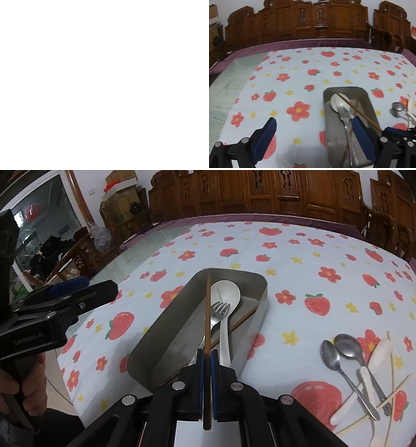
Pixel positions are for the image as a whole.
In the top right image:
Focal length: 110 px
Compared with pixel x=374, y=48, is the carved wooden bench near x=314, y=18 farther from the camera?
Yep.
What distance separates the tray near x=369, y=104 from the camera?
0.244 m.
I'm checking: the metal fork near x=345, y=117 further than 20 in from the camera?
Nope.
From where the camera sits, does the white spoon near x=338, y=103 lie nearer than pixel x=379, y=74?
Yep.
